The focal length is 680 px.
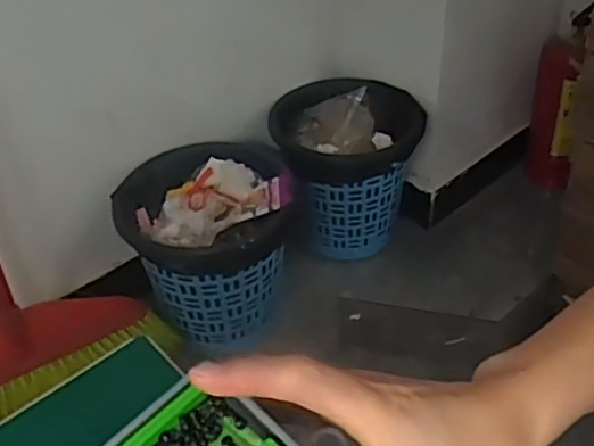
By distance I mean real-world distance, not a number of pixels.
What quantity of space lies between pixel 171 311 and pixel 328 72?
56.1 centimetres

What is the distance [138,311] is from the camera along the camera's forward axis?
3.494 ft

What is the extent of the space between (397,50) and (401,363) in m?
0.593

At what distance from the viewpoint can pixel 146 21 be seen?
1031 millimetres

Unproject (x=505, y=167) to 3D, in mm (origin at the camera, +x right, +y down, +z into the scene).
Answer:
(467, -122, 1483)

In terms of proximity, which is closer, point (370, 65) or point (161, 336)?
point (161, 336)

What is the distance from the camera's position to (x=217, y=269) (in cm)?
98.5

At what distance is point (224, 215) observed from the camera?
1.063 meters

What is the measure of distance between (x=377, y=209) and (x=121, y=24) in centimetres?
54.0

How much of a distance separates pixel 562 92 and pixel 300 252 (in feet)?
1.978

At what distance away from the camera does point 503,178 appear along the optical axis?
4.864ft

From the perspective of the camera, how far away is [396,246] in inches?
53.21

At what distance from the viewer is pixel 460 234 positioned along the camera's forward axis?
53.69 inches

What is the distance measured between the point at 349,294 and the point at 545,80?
0.573 metres

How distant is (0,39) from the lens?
1089 mm

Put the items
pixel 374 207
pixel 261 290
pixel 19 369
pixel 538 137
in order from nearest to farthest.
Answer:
pixel 19 369, pixel 261 290, pixel 374 207, pixel 538 137

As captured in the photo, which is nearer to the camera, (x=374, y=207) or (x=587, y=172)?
(x=587, y=172)

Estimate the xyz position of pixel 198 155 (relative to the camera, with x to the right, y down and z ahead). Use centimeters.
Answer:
(-16.5, -11.5, 115.1)

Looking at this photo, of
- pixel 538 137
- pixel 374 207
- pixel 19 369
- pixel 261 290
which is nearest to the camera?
pixel 19 369

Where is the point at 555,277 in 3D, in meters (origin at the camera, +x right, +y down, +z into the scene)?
(0.471, 0.099, 1.218)

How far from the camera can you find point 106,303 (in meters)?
1.034

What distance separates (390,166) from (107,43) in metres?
0.500

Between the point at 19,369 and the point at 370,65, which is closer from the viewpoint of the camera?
the point at 19,369
